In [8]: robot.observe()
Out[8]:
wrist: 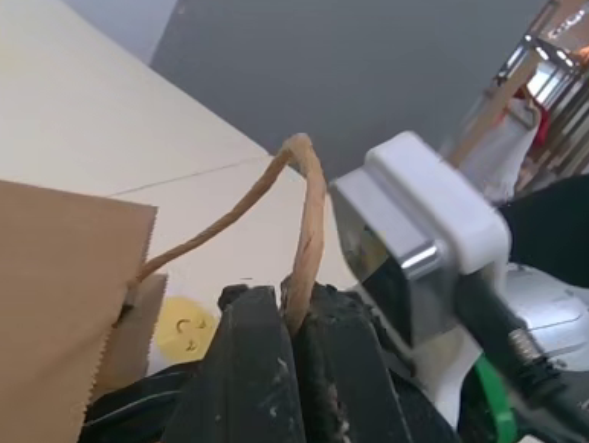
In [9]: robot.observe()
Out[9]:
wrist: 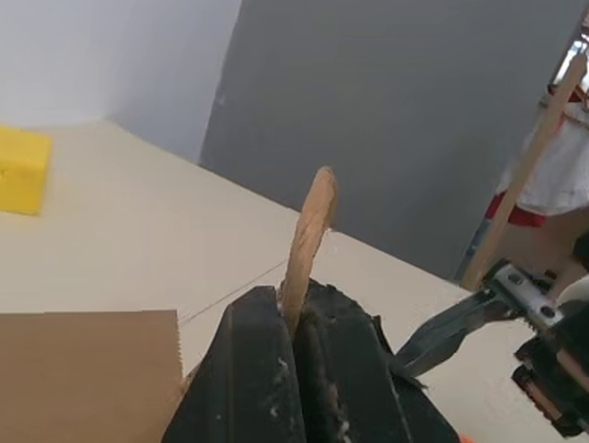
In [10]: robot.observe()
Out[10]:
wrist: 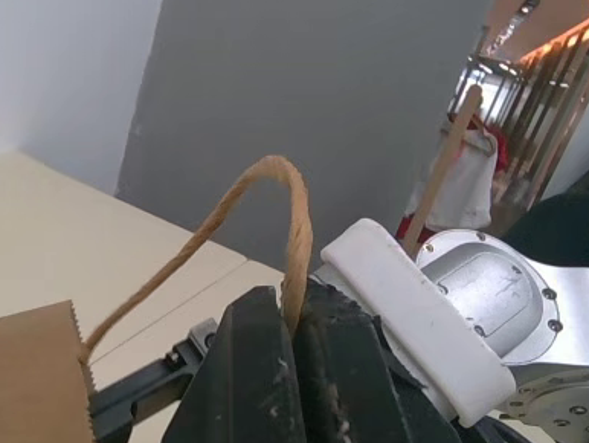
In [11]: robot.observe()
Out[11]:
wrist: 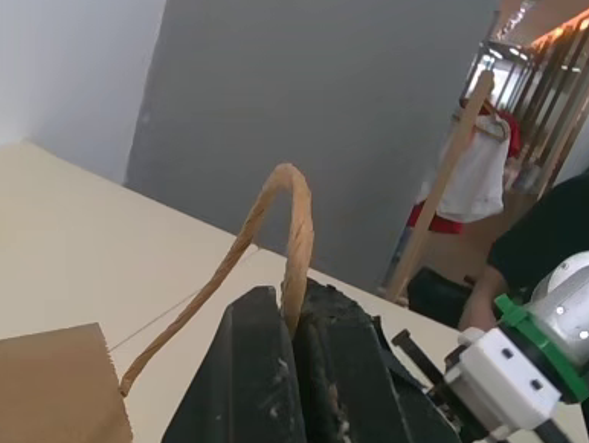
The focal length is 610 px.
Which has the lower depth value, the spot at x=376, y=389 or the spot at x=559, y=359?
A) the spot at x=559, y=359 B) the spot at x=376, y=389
B
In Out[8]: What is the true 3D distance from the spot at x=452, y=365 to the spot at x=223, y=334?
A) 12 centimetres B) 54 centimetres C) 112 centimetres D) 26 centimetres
A
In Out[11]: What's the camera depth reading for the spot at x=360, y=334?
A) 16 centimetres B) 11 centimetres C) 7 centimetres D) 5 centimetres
C
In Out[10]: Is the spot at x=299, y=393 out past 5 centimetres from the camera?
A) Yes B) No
A
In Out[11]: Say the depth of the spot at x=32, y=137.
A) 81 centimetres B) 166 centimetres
A
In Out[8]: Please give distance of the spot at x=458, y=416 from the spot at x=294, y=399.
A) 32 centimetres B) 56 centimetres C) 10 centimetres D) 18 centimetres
D
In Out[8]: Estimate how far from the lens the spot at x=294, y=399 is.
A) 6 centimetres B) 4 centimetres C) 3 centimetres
A
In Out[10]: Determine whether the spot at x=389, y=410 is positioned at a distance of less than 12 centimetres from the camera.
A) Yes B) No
A
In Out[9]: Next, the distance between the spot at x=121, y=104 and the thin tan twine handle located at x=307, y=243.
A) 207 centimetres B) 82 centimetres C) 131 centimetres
B
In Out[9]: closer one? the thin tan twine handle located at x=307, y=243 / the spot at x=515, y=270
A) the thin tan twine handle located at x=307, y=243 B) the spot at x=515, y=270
A
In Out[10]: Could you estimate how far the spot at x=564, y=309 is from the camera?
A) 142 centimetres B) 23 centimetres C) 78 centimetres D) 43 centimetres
B
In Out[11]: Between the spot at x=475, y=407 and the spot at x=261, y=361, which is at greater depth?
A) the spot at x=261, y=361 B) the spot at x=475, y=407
B
